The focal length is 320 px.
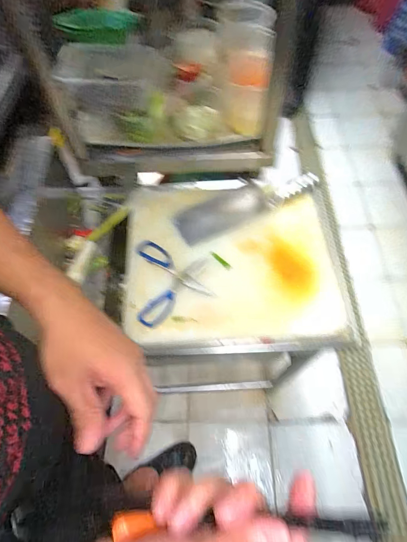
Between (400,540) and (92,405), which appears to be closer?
(92,405)

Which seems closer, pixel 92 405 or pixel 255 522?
pixel 255 522

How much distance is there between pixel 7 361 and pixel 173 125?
54.5 cm

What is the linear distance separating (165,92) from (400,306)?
132.5 centimetres

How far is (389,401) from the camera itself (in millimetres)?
1280

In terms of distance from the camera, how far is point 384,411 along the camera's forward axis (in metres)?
1.214

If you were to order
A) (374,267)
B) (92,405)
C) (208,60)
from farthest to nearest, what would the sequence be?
(374,267) → (208,60) → (92,405)

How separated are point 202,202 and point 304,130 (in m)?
1.531

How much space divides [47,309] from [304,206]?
54.2cm

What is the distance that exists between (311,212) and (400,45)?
2203 mm

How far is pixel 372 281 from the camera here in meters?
1.517

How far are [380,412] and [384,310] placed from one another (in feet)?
1.477

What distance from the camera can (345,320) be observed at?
0.566 meters

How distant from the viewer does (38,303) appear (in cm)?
27.9

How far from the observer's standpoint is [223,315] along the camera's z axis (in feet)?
1.903

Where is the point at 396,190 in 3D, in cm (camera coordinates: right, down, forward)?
(99.5, -41.6, 166.0)

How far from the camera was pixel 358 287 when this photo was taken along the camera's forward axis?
1538 millimetres

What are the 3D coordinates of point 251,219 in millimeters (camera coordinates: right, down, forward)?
(100, -106, 668)

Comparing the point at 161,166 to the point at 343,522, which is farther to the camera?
the point at 343,522

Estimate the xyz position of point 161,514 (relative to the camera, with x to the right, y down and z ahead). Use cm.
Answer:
(-2.6, 15.2, 20.1)

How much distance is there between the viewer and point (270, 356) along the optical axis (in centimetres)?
84.7

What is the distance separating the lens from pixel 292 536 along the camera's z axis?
0.180 metres

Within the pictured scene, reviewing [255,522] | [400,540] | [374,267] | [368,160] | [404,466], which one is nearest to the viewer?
[255,522]
